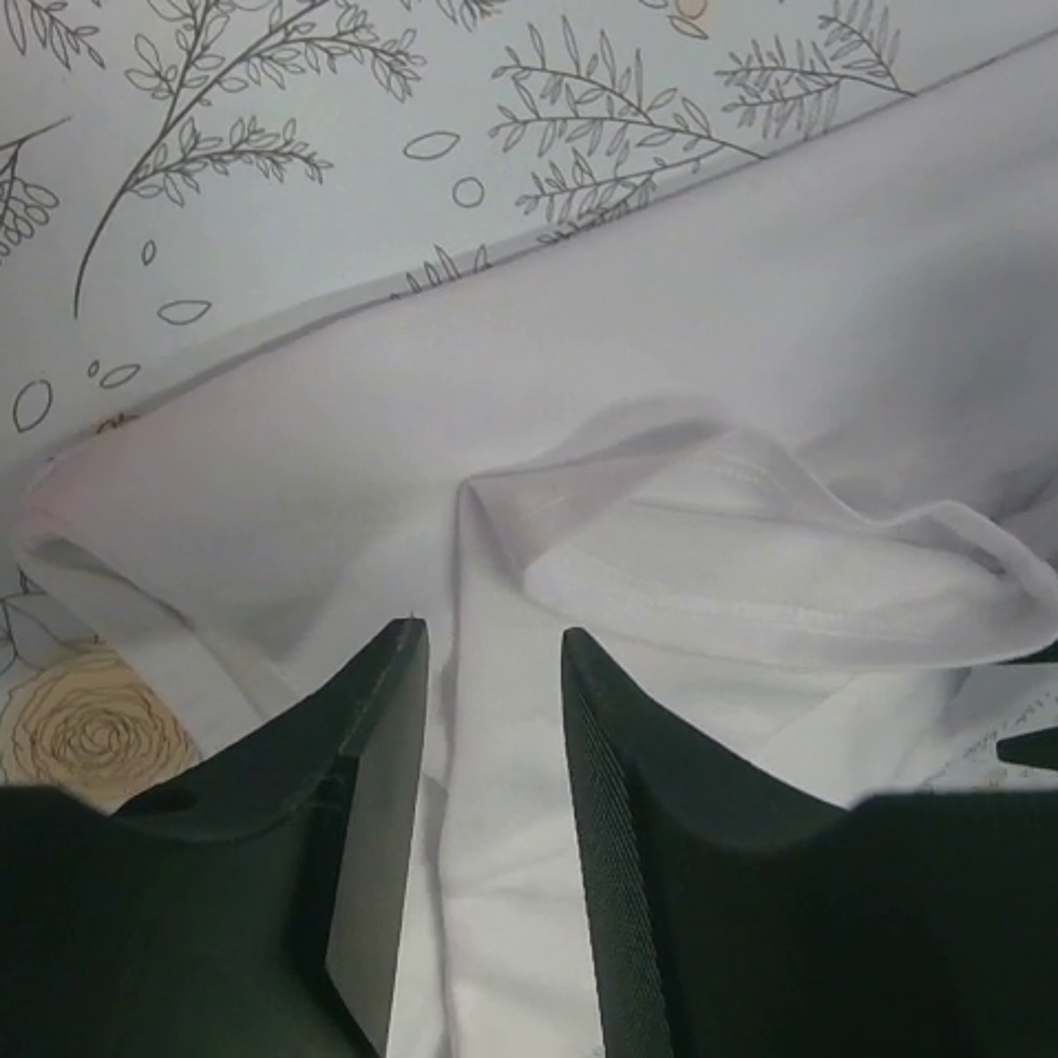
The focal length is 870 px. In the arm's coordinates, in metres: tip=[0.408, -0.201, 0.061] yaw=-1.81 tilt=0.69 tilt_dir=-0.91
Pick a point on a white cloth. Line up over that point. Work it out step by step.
White cloth: pixel (809, 431)
Where the gripper would land: (391, 553)
Offset right in the image: about 0.117 m
Offset up in the image: about 0.015 m
Image right, in the arm's axes = (cos(yaw), sin(yaw)) = (cos(-1.81), sin(-1.81)) = (-0.237, -0.972)
Image up, in the arm's axes = (-sin(yaw), cos(yaw)) = (0.972, -0.237)
Move = offset right * image right + offset up * image up = 0.117 * (-0.237, -0.972) + 0.015 * (0.972, -0.237) = (-0.013, -0.117) m
New position = tip + move = (0.408, -0.201) + (-0.013, -0.117) = (0.395, -0.318) m
Length of the move = sqrt((-0.013)^2 + (-0.117)^2) = 0.118 m
Lined up before moving (within 0.02 m)? 0.118 >= 0.02, so no
